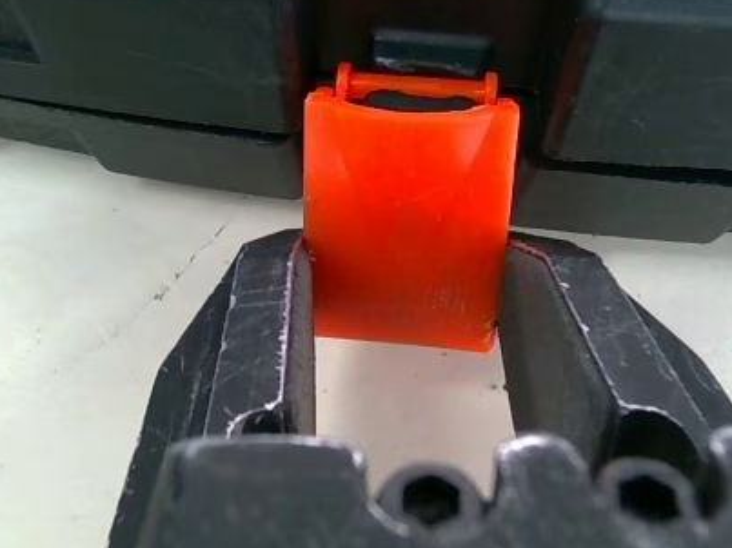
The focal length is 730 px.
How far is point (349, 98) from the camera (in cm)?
9.9
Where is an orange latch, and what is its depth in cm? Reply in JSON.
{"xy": [405, 189], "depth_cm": 8.9}
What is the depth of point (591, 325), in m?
0.071
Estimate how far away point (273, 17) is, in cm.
8.8
